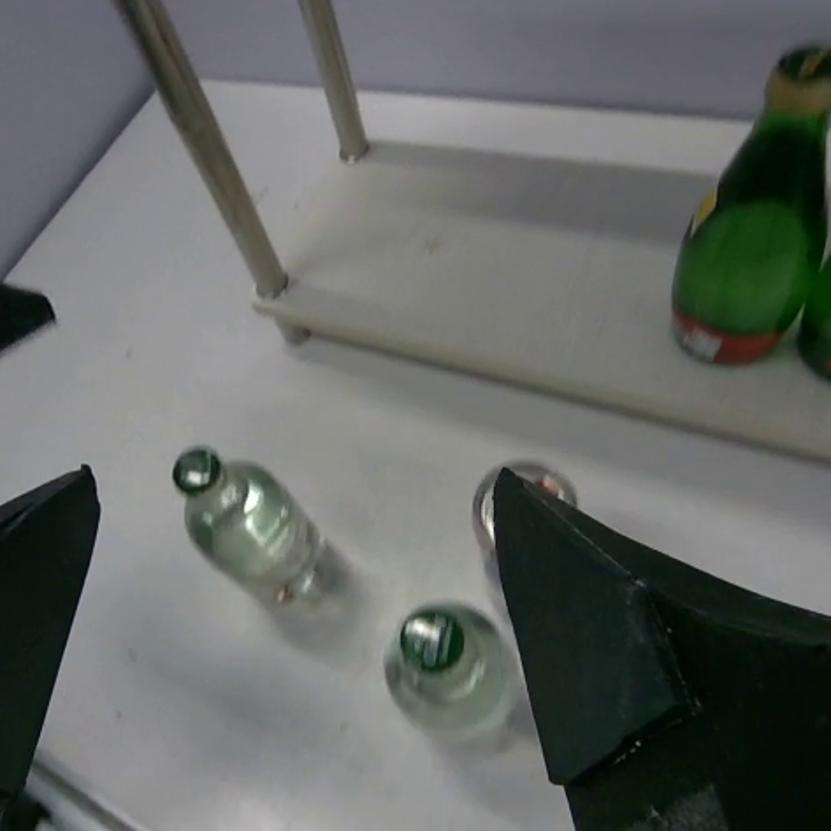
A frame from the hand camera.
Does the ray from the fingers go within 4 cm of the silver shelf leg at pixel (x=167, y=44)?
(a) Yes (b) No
b
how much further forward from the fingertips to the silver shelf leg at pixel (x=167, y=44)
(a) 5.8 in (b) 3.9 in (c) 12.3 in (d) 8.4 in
c
